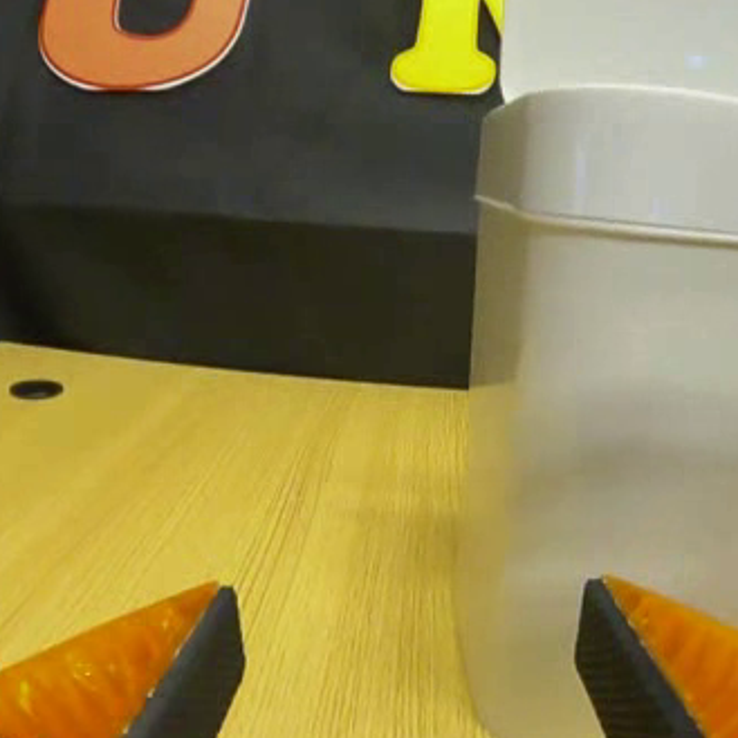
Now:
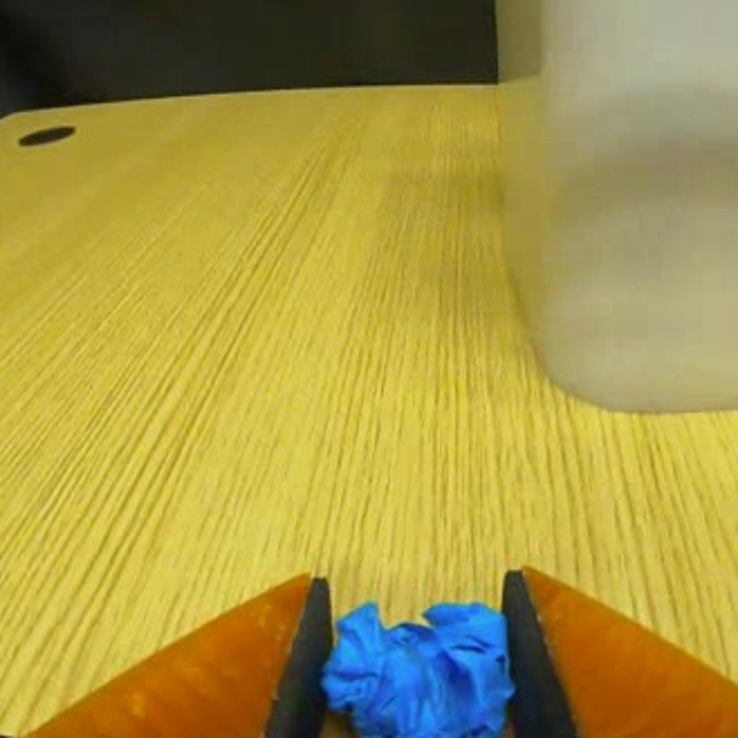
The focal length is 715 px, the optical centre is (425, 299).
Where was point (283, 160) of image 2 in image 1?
[263, 471]
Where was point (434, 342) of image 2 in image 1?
[392, 690]
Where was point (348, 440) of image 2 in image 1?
out of view
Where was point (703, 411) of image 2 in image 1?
out of view
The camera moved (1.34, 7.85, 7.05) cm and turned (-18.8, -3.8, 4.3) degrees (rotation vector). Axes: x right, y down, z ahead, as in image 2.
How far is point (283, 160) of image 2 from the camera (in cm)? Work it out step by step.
Match in image 1: (263, 471)
Lens distortion: too large to triangulate
Depth ~ 43.3 cm
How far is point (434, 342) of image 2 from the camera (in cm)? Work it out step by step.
Match in image 1: (392, 690)
Lens distortion: too large to triangulate
Depth ~ 24.4 cm
